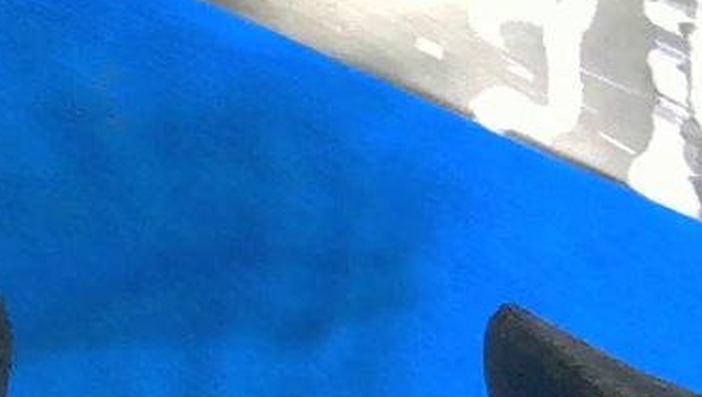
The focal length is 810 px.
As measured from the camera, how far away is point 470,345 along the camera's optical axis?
0.616 ft

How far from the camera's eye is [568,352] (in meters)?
0.12

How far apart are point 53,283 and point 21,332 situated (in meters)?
0.01

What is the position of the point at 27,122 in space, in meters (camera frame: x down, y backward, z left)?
(-0.015, -0.158, 0.066)

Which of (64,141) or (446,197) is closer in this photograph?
(64,141)

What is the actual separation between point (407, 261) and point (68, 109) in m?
0.08

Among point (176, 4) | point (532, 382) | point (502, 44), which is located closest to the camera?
point (532, 382)

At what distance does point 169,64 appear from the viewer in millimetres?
162

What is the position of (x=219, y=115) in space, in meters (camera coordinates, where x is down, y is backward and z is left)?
(-0.017, -0.166, 0.027)

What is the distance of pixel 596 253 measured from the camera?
0.621ft

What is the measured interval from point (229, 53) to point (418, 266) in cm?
6.3

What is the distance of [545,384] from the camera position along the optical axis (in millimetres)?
122

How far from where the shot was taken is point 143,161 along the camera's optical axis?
16.5cm

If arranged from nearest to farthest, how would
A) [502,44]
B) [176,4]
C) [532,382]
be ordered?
[532,382] → [176,4] → [502,44]

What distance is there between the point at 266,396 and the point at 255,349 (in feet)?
0.04

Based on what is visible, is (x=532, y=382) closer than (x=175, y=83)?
Yes

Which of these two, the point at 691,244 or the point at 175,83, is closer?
the point at 175,83

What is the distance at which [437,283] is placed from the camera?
184 millimetres

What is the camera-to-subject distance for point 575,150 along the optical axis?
0.621 ft

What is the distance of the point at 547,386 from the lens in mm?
122

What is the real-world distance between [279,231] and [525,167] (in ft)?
0.18

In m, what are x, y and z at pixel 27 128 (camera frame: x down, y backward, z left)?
(-0.014, -0.159, 0.066)
